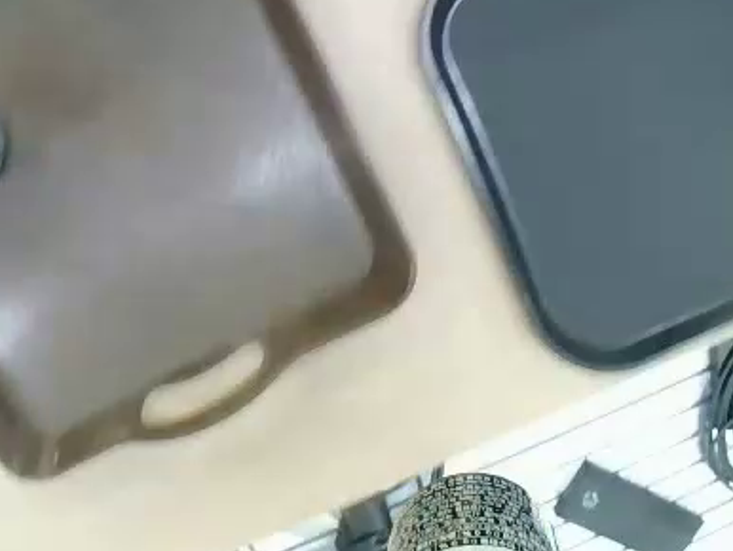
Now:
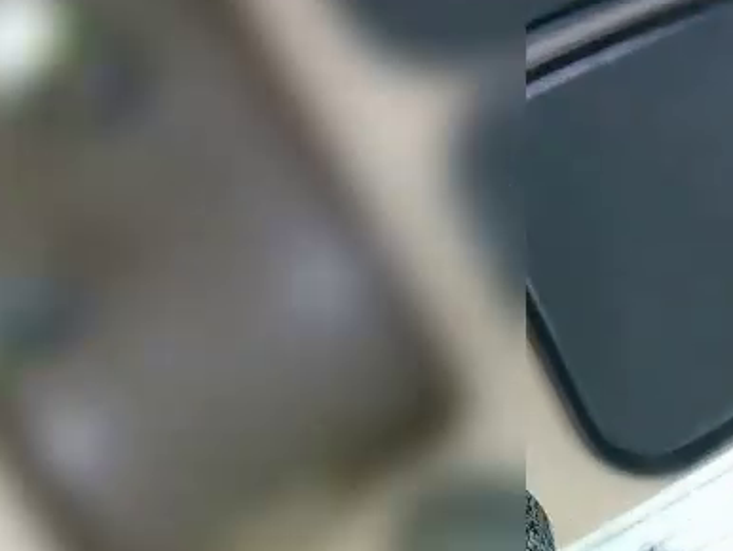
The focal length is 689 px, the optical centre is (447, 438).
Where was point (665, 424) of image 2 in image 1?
[619, 320]
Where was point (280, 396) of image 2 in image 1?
[221, 252]
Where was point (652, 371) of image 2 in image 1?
[610, 264]
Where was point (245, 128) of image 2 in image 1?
out of view
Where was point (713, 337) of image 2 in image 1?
[676, 237]
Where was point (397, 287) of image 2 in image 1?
[356, 148]
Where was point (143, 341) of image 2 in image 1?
[85, 187]
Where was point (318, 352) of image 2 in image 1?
[266, 208]
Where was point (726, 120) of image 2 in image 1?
[713, 26]
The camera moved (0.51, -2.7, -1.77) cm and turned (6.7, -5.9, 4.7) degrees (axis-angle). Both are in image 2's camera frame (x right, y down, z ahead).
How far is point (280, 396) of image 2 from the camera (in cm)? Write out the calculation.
Same point in image 1: (221, 252)
Lens distortion: too large to triangulate
Depth by eye ≈ 40.8 cm
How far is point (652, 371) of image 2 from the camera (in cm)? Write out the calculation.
Same point in image 1: (610, 264)
Lens distortion: too large to triangulate
Depth by eye ≈ 42.5 cm
